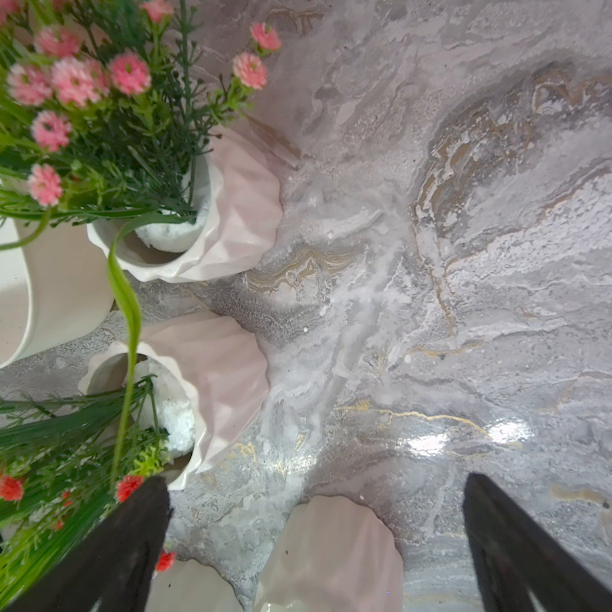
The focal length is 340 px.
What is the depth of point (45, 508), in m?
0.15
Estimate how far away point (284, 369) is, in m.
0.25
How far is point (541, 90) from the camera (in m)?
0.19
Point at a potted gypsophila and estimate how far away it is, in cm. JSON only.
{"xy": [30, 481], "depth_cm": 14.4}
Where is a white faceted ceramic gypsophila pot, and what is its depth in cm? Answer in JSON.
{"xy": [234, 175], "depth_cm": 17.2}
